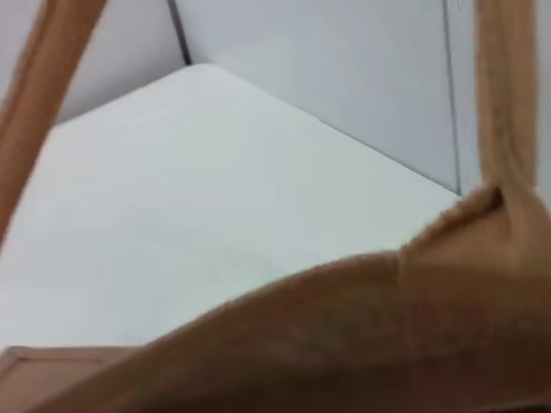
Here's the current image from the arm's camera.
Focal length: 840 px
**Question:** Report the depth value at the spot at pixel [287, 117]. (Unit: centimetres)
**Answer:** 69.7 centimetres

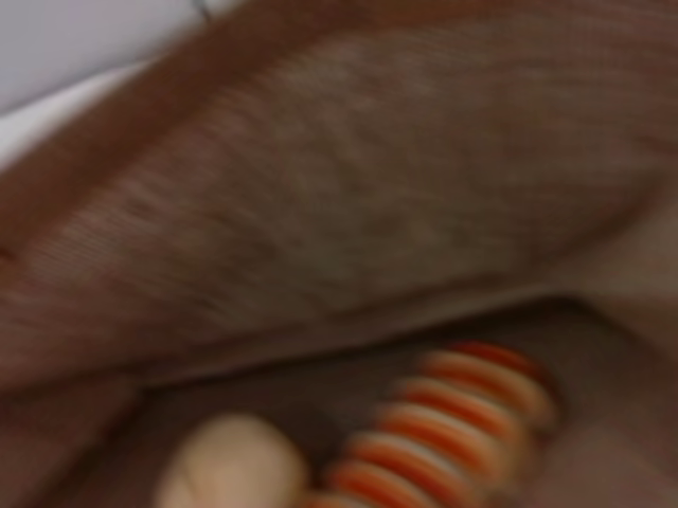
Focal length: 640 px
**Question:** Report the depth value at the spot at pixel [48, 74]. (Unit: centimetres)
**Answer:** 67.6 centimetres

